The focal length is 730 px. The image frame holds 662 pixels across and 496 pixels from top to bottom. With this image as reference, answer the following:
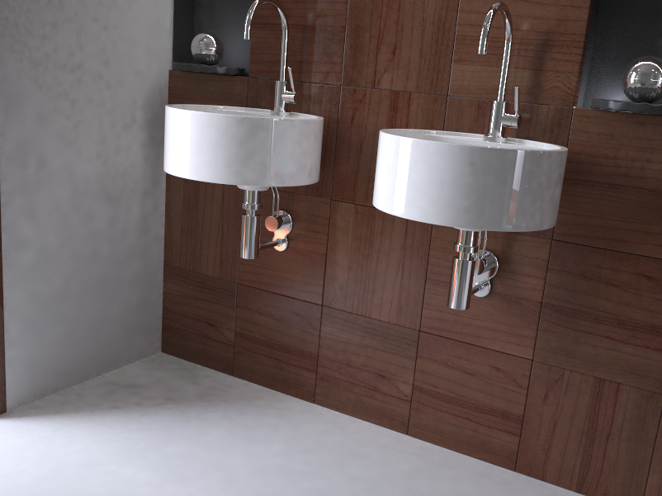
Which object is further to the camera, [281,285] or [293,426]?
[281,285]

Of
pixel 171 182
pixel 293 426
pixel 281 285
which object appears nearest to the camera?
pixel 293 426

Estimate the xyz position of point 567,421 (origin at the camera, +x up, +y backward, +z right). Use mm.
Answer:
(-438, -1835, 597)

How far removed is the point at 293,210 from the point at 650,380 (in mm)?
1060

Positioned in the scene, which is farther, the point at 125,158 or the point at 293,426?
the point at 125,158

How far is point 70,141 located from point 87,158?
8 centimetres

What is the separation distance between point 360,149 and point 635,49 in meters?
0.73

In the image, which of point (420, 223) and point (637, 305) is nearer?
point (637, 305)

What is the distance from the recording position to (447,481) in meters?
1.86

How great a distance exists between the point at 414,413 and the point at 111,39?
1.37 metres

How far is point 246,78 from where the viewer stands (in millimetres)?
2179

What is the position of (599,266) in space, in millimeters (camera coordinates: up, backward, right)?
(-43, -1738, 640)

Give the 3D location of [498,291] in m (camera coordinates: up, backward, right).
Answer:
(-0.11, -1.88, 0.43)

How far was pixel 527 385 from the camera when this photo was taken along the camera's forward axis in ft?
6.15

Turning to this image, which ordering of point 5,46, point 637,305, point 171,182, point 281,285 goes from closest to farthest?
point 637,305
point 5,46
point 281,285
point 171,182

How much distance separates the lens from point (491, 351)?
1.91m

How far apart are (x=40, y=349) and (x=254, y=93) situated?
96cm

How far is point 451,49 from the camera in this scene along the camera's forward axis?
1.85 m

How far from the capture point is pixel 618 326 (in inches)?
68.4

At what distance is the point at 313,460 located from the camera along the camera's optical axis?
1908 mm

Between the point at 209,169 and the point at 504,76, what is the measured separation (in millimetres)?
738

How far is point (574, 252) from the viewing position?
1.76 metres

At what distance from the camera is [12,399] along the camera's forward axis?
6.69ft
